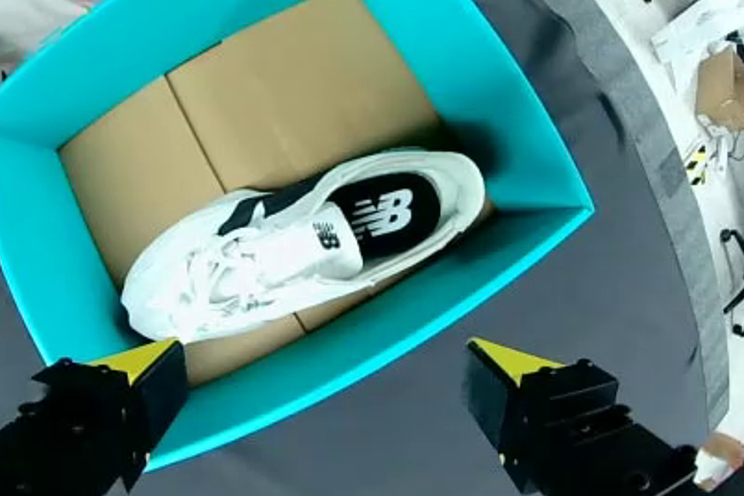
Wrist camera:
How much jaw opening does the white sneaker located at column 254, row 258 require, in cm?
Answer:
8.3
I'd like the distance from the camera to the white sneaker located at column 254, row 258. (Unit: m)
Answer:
0.253
